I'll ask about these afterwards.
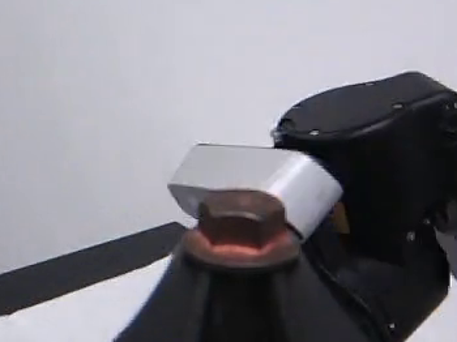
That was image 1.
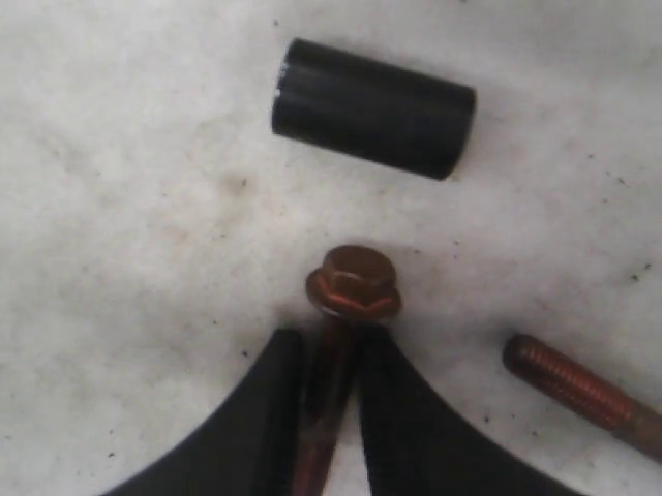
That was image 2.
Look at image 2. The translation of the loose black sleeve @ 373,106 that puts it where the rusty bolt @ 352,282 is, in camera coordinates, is 0 cm to the left, 3 cm down and 2 cm forward.
